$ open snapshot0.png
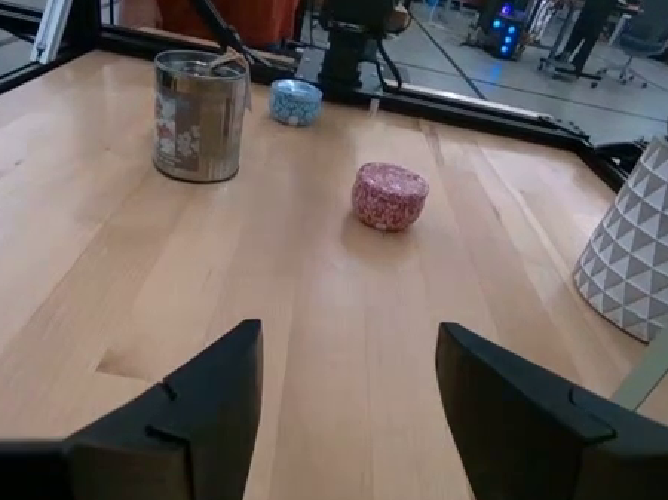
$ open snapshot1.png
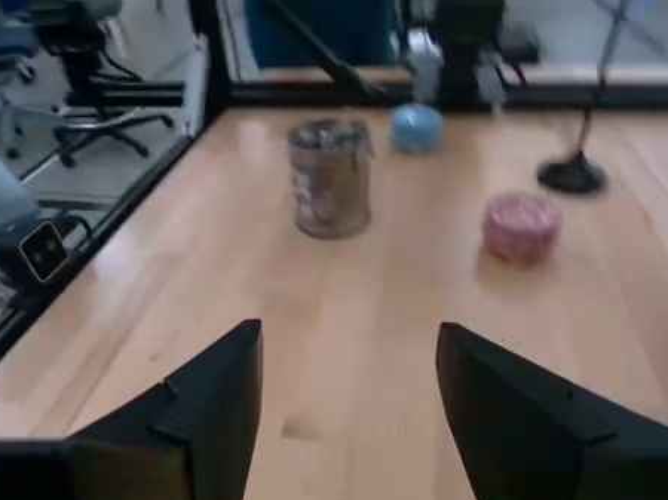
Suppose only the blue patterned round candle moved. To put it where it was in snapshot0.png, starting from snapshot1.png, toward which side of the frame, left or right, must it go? left
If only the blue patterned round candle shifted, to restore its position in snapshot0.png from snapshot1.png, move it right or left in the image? left
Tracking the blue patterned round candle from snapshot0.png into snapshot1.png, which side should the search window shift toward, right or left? right
